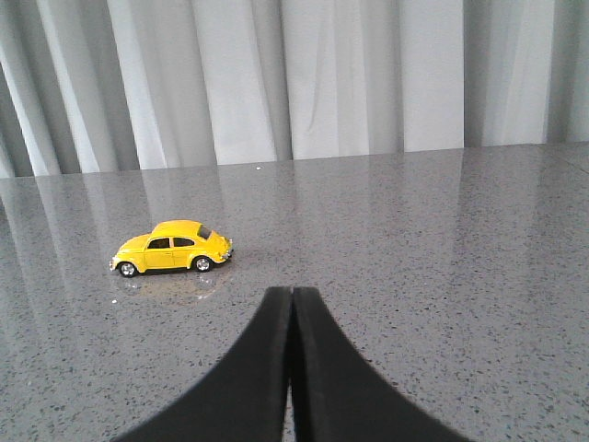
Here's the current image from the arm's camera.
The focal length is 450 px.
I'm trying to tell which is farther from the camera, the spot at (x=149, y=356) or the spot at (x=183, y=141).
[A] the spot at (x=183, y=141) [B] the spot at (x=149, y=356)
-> A
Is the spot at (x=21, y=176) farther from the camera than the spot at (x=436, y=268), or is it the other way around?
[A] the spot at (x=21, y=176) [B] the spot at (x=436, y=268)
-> A
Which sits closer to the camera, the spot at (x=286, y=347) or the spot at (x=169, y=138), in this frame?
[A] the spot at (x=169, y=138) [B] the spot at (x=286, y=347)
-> B
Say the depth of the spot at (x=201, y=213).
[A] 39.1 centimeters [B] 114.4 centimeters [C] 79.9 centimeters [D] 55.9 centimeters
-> D
